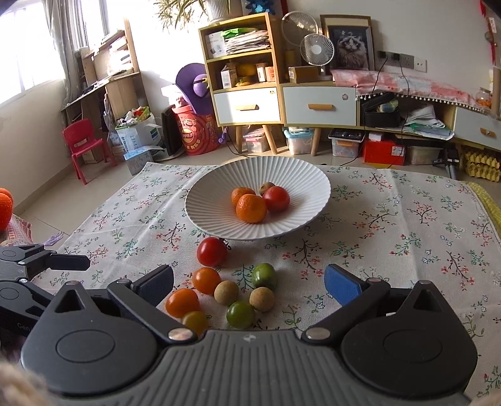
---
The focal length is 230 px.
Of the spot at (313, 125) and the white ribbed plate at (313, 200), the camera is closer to the white ribbed plate at (313, 200).
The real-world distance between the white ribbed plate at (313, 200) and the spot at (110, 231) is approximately 35 cm.
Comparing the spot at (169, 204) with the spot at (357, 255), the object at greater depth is the spot at (169, 204).
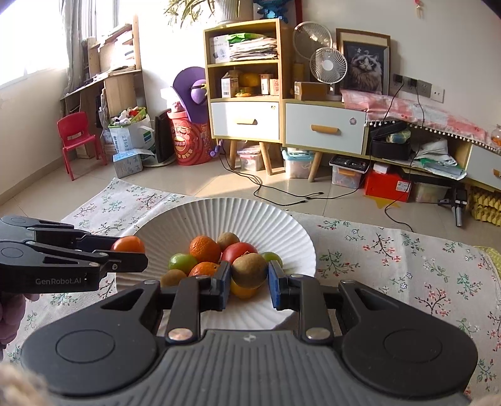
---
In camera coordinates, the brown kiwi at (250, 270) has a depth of 14 cm.
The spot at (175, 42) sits 119 cm from the camera.
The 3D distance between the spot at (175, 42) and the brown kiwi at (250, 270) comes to 165 cm.
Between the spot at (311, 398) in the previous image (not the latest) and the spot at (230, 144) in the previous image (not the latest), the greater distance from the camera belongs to the spot at (230, 144) in the previous image (not the latest).
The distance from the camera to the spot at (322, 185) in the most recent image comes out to 109 cm.
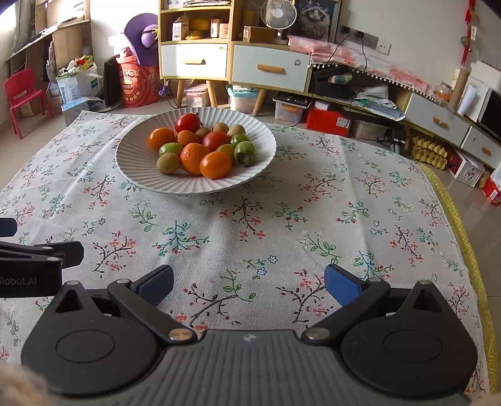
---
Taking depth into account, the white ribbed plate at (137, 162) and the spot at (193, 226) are 11 cm apart.
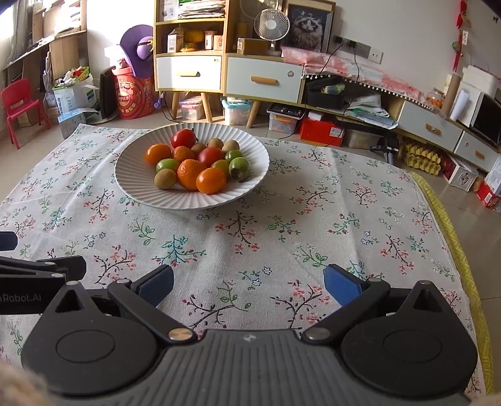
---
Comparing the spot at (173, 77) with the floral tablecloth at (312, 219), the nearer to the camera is the floral tablecloth at (312, 219).
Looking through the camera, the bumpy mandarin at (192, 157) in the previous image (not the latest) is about 26 cm away.
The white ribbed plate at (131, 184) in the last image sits 25 cm from the camera.
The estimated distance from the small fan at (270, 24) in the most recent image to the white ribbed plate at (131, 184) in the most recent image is 110 cm.
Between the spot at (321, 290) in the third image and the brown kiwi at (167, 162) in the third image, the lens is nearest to the spot at (321, 290) in the third image.
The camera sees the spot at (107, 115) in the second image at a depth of 138 cm.
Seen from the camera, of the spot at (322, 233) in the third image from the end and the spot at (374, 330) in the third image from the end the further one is the spot at (322, 233) in the third image from the end.
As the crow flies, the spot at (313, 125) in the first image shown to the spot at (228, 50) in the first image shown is 57 cm.
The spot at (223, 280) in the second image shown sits 11 cm from the camera.
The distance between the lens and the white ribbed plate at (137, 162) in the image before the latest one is 26 cm.
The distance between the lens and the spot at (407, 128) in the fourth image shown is 95 cm.
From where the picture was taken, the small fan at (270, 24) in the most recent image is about 86 cm away.
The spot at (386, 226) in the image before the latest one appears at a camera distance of 25 cm.
